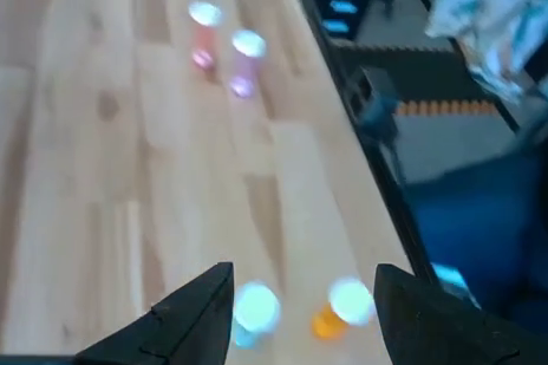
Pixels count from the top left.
(1) A rangefinder aimed at the white round cap at [256, 306] accidentally measured the pink white-capped bottle at [248, 43] instead. Is the resulting reading for the white round cap at [256, 306] too high or too low?
a: too low
b: too high
Solution: b
(2) If the gripper traveled in a straight line from the camera to each object, which trip would be shorter, the pink white-capped bottle at [248, 43] or the white round cap at [256, 306]?
a: the white round cap
b: the pink white-capped bottle
Solution: a
(3) Were the photo printed and hung upside down on a wall, which of the pink white-capped bottle at [248, 43] or the white round cap at [256, 306] would be seen nearer the ceiling?
a: the white round cap
b: the pink white-capped bottle
Solution: a
